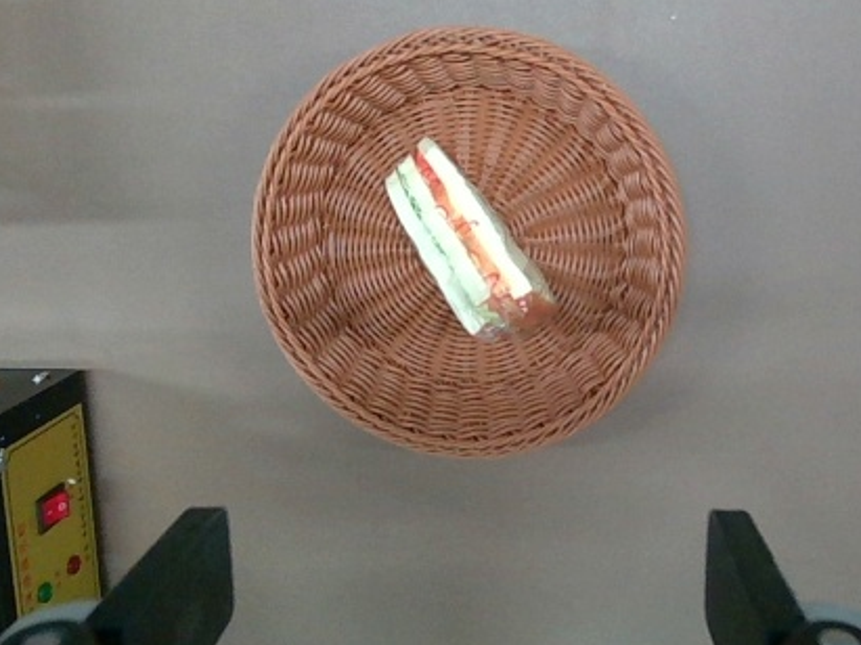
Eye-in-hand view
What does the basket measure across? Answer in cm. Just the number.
29.1
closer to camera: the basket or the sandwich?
sandwich
